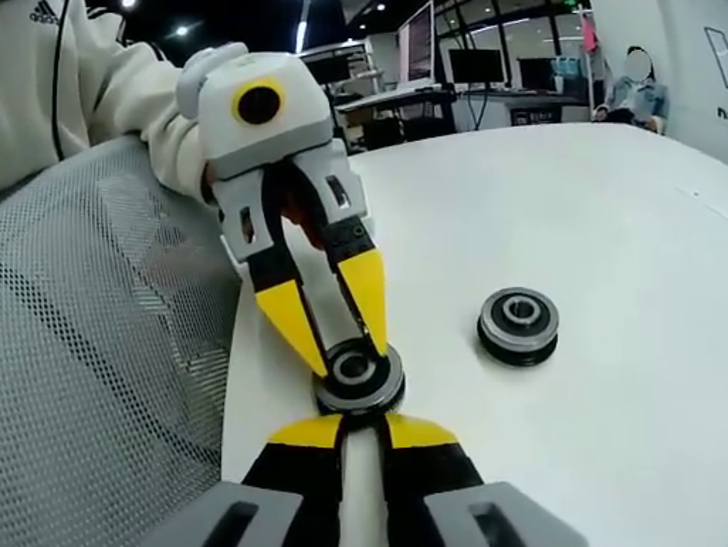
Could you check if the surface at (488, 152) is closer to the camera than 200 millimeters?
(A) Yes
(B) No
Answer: (B)
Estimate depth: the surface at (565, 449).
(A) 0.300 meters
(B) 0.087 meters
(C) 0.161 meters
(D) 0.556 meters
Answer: (B)
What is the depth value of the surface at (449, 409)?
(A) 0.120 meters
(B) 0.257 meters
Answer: (A)
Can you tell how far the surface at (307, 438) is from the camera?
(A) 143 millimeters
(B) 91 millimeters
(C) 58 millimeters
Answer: (B)
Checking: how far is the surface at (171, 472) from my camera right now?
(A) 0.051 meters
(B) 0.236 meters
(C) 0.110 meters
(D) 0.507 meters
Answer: (C)
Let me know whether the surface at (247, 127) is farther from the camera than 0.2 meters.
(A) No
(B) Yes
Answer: (A)
